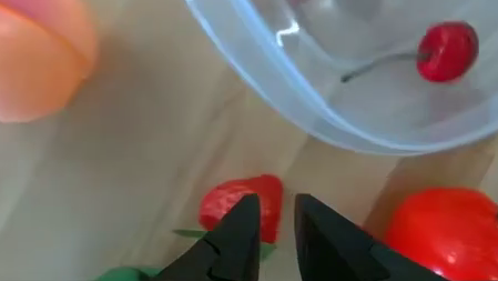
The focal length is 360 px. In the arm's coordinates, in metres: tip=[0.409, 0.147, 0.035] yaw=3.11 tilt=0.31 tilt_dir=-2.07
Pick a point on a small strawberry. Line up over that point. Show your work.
Small strawberry: at (271, 196)
Where the gripper would land: (265, 192)
Gap right in the picture ≈ 0.001 m
Gap up in the picture ≈ 0.000 m
Picture right, in the arm's axes = (cos(yaw), sin(yaw)) = (cos(3.11), sin(3.11)) = (-1.000, 0.032)
Picture up, in the arm's axes = (-sin(yaw), cos(yaw)) = (-0.032, -1.000)
Move = gap right * picture right + gap up * picture up = 0.001 * (-1.000, 0.032) + 0.000 * (-0.032, -1.000) = (-0.001, 0.000) m
Goal = tip + move = (0.409, 0.147) + (-0.001, 0.000) = (0.408, 0.147) m
Distance to move = sqrt((-0.001)^2 + 0.000^2) = 0.001 m
Already lined up (within 0.02 m)? 0.001 < 0.02, so yes
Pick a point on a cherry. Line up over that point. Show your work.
Cherry: at (447, 51)
Where the gripper would land: (265, 192)
Gap right in the picture ≈ 0.073 m
Gap up in the picture ≈ 0.056 m
Picture right, in the arm's axes = (cos(yaw), sin(yaw)) = (cos(3.11), sin(3.11)) = (-1.000, 0.032)
Picture up, in the arm's axes = (-sin(yaw), cos(yaw)) = (-0.032, -1.000)
Move = gap right * picture right + gap up * picture up = 0.073 * (-1.000, 0.032) + 0.056 * (-0.032, -1.000) = (-0.075, -0.054) m
Goal = tip + move = (0.409, 0.147) + (-0.075, -0.054) = (0.334, 0.093) m
Distance to move = sqrt((-0.075)^2 + (-0.054)^2) = 0.092 m
Already lined up (within 0.02 m)? 0.092 >= 0.02, so no
